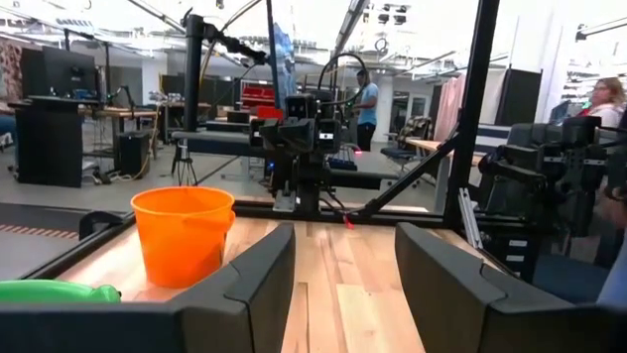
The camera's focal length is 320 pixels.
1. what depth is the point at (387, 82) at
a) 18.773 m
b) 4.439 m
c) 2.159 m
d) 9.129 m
b)
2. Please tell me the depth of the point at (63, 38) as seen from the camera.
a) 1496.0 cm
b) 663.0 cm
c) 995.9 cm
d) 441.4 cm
d)
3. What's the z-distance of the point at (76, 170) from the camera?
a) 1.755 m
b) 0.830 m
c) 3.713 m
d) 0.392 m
c)
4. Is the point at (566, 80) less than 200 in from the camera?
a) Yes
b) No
a)
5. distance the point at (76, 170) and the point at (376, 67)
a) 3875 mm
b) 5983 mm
a)
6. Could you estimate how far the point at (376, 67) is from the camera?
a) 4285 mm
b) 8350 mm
a)
